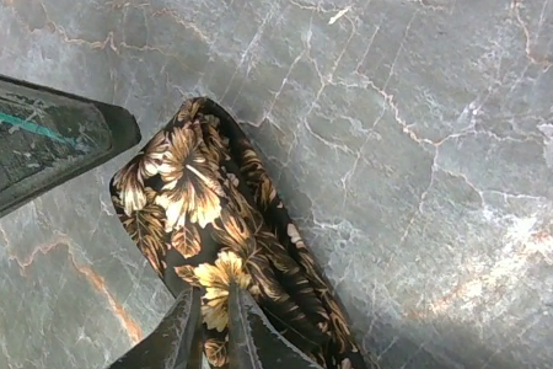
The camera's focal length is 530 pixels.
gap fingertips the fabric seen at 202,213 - 0.025 meters.
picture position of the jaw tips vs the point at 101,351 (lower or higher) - Higher.
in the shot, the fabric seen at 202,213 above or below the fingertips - Above.
